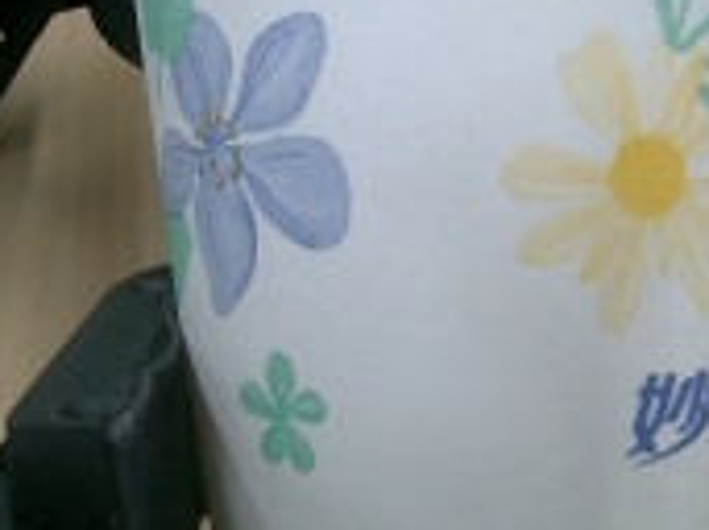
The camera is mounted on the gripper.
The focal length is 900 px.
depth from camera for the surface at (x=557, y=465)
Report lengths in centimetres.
Close to 6.5 centimetres.
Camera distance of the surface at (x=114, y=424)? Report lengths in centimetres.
Looks like 6.6 centimetres.
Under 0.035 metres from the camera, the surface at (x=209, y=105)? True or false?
false
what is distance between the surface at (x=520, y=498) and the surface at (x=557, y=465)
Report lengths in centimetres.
Roughly 0.4 centimetres in a straight line.
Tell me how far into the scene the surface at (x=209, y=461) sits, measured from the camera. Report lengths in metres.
That's 0.079 metres.
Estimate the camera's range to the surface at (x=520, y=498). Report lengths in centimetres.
I'd estimate 6.5 centimetres.
